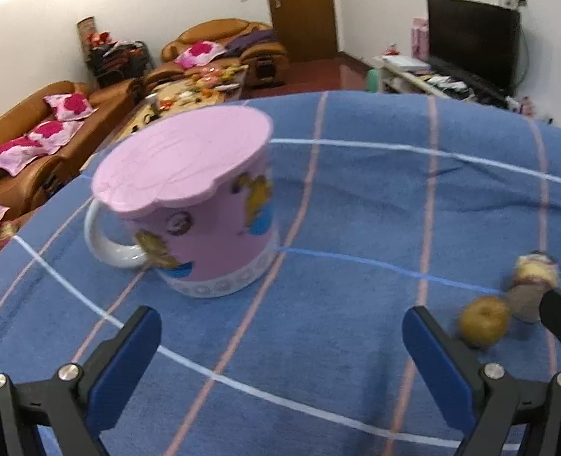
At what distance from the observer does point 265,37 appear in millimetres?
2783

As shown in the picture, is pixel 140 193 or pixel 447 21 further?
pixel 447 21

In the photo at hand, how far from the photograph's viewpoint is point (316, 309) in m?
0.154

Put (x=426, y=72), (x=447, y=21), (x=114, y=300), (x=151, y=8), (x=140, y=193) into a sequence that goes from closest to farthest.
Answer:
1. (x=140, y=193)
2. (x=114, y=300)
3. (x=447, y=21)
4. (x=426, y=72)
5. (x=151, y=8)

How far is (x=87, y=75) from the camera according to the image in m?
3.064

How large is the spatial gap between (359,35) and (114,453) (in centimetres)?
382.9

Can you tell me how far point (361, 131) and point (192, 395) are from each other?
0.203 m

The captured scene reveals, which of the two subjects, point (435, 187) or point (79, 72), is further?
point (79, 72)

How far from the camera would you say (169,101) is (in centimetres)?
153.9

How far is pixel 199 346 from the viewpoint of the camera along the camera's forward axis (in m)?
0.145

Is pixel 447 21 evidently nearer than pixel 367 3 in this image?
Yes

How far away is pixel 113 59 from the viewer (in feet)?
9.047

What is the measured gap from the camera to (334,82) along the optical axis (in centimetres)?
287.6

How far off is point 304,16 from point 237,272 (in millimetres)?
4207

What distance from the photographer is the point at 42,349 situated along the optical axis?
0.137 metres

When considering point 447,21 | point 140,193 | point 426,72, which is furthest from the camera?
point 426,72

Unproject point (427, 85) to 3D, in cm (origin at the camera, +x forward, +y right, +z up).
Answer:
(135.6, 82.0, 79.5)

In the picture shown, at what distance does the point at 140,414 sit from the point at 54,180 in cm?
196.3

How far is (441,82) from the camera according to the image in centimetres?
132.0

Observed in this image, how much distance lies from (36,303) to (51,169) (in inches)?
73.30

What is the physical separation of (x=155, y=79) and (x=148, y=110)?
1538mm

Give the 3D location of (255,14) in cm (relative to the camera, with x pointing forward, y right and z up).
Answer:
(311.6, -32.6, 280.6)

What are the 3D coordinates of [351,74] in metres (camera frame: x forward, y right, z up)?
(3.073, 0.844, 1.817)
